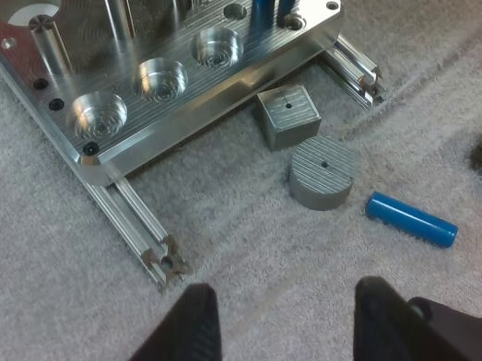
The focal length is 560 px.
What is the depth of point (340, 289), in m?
0.381
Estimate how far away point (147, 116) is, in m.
0.376
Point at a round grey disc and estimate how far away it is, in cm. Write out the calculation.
Position in the image: (322, 171)
Endpoints: (309, 208), (332, 140)
Size in pixels = sqrt((332 - 309)**2 + (208 - 140)**2) = 72 px
True size ~ 5.2 cm
Distance from the camera = focal length * true size / size in pixels = 560 * 5.2 / 72 = 40.4 cm
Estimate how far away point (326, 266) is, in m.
0.388
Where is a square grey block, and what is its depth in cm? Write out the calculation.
Position in the image: (287, 115)
Endpoints: (260, 127), (314, 103)
Size in pixels = sqrt((314 - 260)**2 + (127 - 103)**2) = 59 px
True size ~ 4.5 cm
Distance from the camera = focal length * true size / size in pixels = 560 * 4.5 / 59 = 42.7 cm
